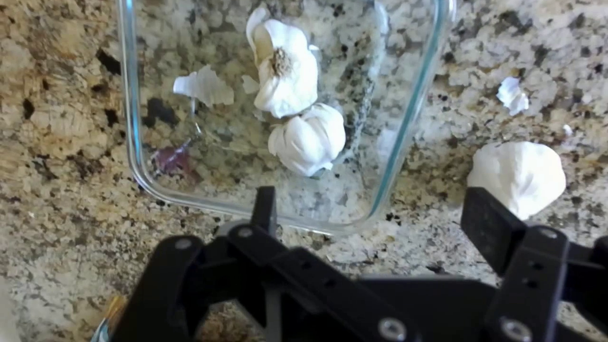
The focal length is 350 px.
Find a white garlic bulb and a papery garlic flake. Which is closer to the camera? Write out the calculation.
White garlic bulb: pixel (307, 141), depth: about 22.1 cm
Papery garlic flake: pixel (201, 86), depth: about 24.8 cm
Compare the depths: 22.1 < 24.8
Answer: white garlic bulb
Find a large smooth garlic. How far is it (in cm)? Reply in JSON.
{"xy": [518, 171], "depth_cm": 22.8}
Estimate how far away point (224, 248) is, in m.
0.11
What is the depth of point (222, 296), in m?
0.12
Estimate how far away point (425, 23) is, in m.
0.22
